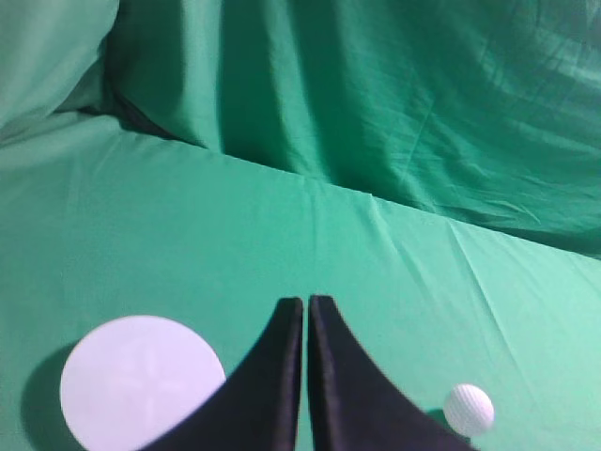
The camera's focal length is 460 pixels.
jaw tip to the white plate @ [141, 371] distance (mm)	270
the ball @ [468, 409] L/R	right
the ball @ [468, 409] distance along gripper axis (mm)	193
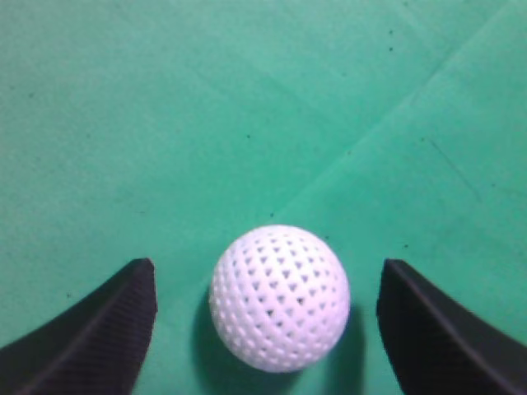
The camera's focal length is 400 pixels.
jaw tip to the dimpled ball @ [281, 299] distance (mm)	24
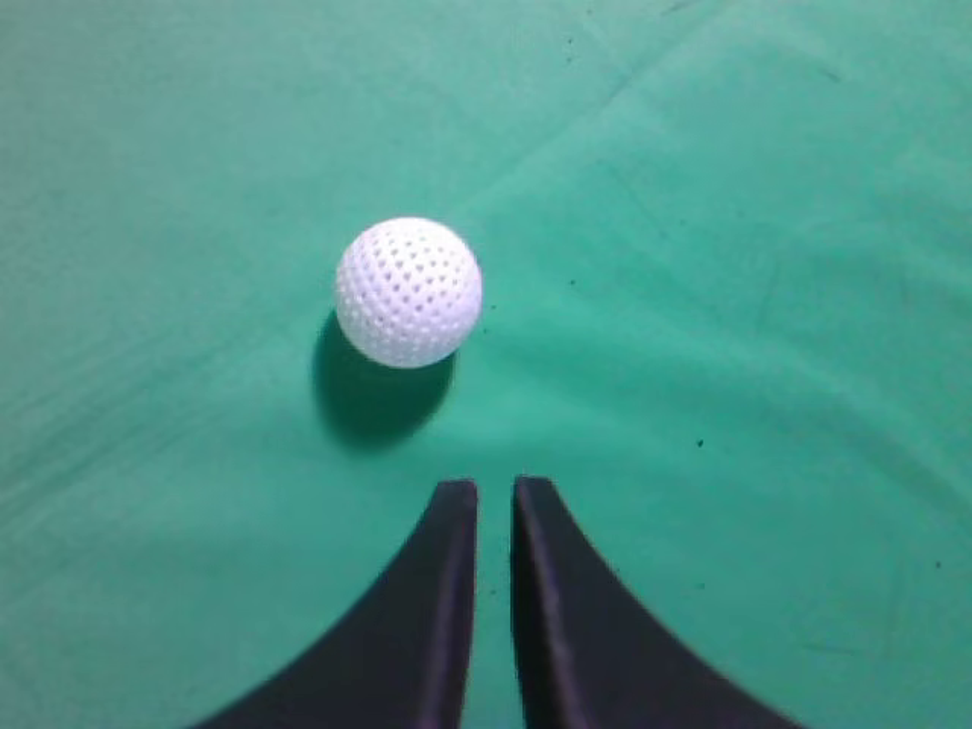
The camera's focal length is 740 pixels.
jaw tip to the dimpled ball @ [410, 280] distance (mm)	74
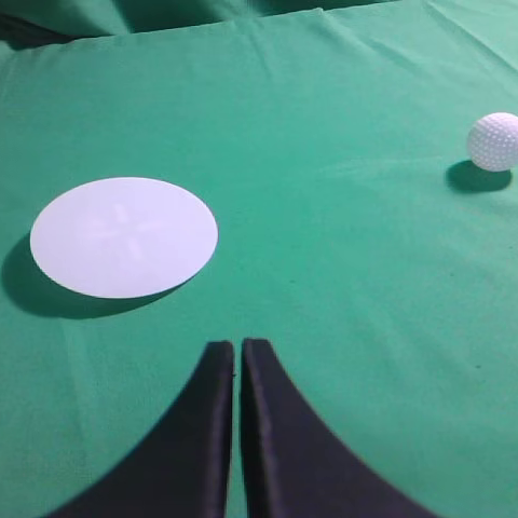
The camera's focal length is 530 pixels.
jaw tip to the white plate @ [116, 237] distance (mm)	238
